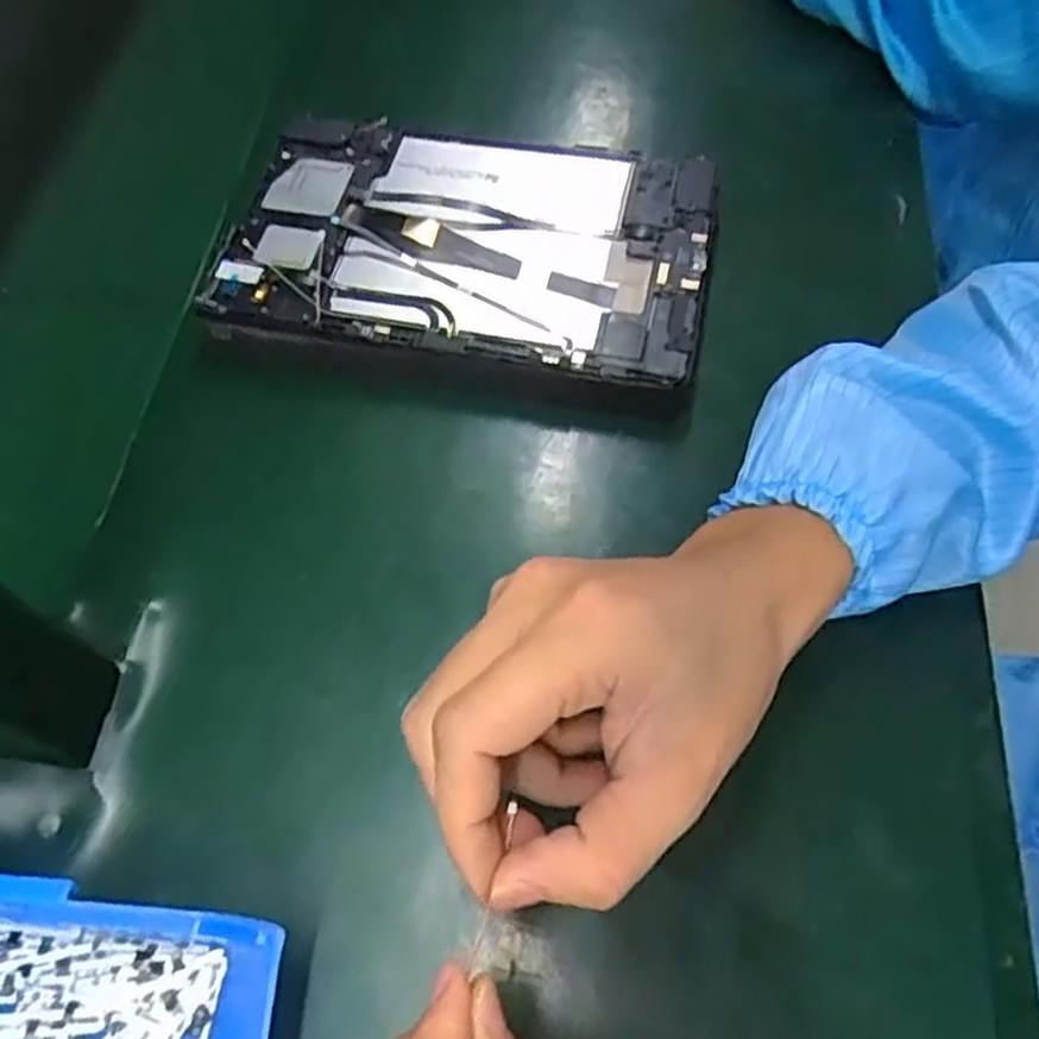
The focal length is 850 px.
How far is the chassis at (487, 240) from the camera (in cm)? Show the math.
Opposite edges: (234, 227), (710, 284)
Real size ≈ 24.4 cm
Size in the image = sqrt((710 - 234)^2 + (284 - 227)^2) = 479 px
Depth = focal length * real size / size in the image = 850 * 24.4 / 479 = 43.3 cm
